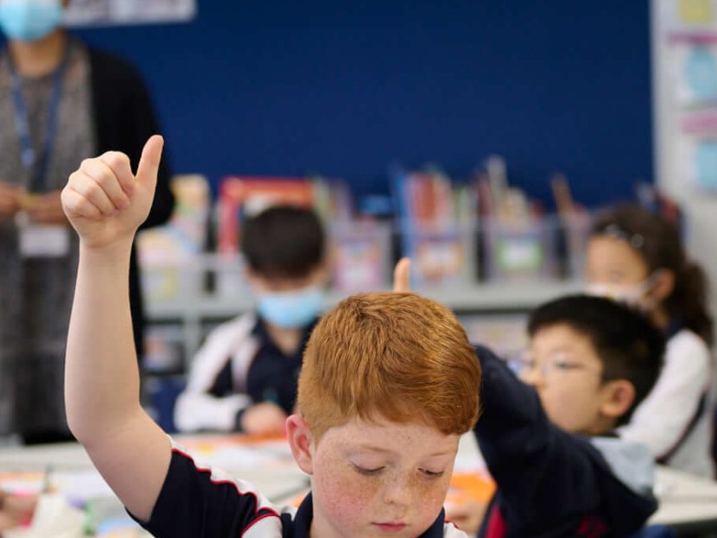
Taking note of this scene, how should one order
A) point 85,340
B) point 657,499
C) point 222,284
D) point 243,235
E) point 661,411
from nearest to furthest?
point 85,340 < point 657,499 < point 661,411 < point 243,235 < point 222,284

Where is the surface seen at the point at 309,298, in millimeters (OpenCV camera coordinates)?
(-114, 70, 6084)

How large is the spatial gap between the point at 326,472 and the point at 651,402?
2983mm

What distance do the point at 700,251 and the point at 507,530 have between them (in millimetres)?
6470

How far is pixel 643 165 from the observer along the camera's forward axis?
990cm

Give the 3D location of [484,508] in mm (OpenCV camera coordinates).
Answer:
(193, 366, 3959)

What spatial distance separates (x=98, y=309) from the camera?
6.68ft

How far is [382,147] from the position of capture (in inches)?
388

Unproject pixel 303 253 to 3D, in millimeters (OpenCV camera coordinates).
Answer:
(-130, -36, 6068)

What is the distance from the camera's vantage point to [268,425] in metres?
5.36

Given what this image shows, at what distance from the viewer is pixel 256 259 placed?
20.0 ft

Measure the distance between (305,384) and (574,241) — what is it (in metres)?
7.23

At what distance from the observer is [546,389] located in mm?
4083

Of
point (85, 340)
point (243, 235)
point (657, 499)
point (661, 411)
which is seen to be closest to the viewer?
point (85, 340)

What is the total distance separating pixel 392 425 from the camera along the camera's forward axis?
2142 mm

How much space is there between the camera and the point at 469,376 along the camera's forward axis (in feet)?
7.38

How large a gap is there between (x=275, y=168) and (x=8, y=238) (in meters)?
4.02

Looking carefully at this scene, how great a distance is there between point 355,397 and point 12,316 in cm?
373

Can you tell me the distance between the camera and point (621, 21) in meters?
9.80

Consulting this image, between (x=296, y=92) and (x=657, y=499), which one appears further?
(x=296, y=92)

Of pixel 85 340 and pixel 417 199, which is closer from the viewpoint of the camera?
pixel 85 340

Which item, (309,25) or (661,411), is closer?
(661,411)

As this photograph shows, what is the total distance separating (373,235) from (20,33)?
12.0ft
